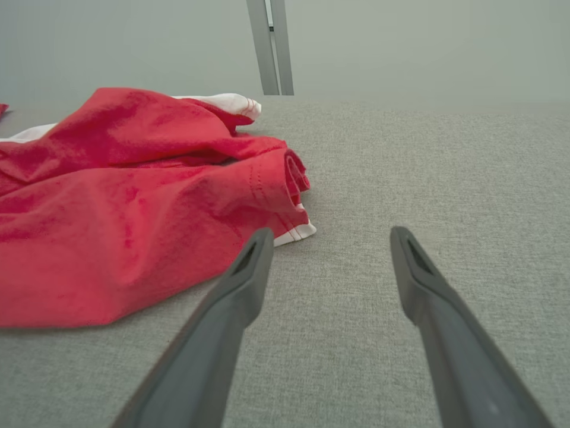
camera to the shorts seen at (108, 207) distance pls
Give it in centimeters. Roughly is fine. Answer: About 20cm
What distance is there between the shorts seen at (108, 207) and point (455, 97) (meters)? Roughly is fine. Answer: About 0.72m
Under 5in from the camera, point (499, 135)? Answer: Nope
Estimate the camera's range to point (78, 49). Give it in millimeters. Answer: About 777mm
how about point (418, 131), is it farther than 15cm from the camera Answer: Yep
